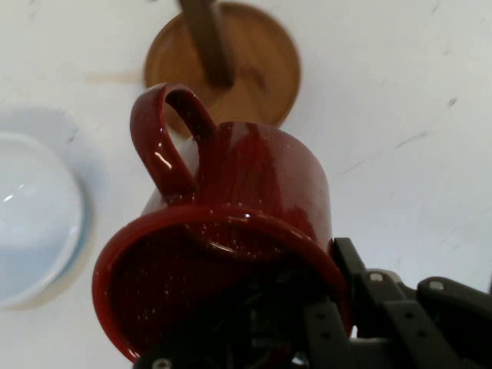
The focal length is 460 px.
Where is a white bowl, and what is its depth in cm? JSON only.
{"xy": [34, 214], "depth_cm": 44.0}
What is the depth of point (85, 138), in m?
0.459
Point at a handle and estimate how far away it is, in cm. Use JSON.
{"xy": [165, 142], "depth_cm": 13.4}
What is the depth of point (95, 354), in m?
0.412
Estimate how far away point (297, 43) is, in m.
0.456
